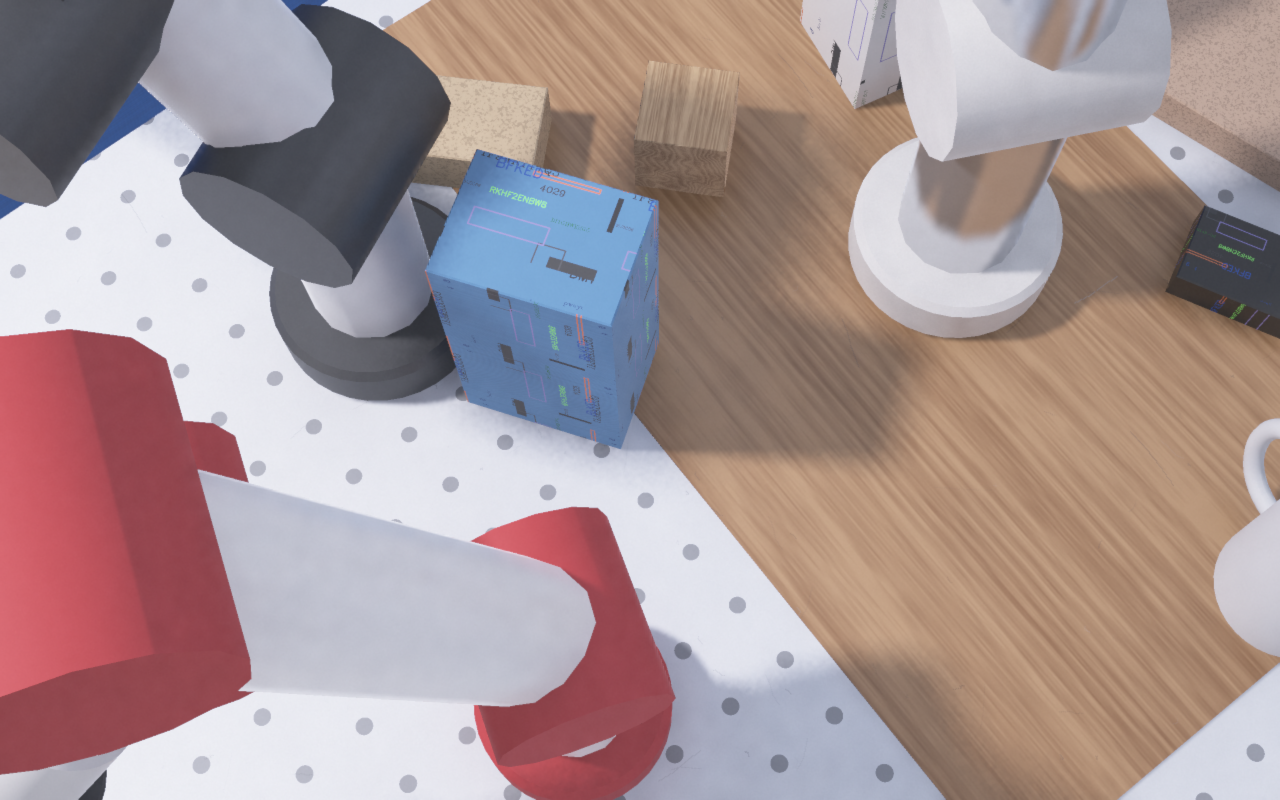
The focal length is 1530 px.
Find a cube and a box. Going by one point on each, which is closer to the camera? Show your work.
Cube: pixel (685, 128), depth ≈ 82.7 cm
Box: pixel (549, 295), depth ≈ 66.9 cm
Compare the depths: 66.9 < 82.7
Closer to the camera: box
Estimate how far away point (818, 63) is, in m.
0.90
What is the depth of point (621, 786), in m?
0.72
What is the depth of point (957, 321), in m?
0.81
